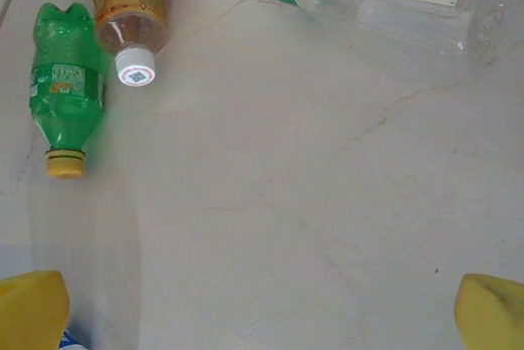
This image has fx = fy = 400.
Question: For someone being photographed and looking back at this camera, is the green bottle at 65,101 on their left or right?
[A] left
[B] right
Answer: [B]

Question: From the camera's view, which side of the green bottle at 65,101, right or left, is nearer to the gripper?
[A] right
[B] left
Answer: [A]

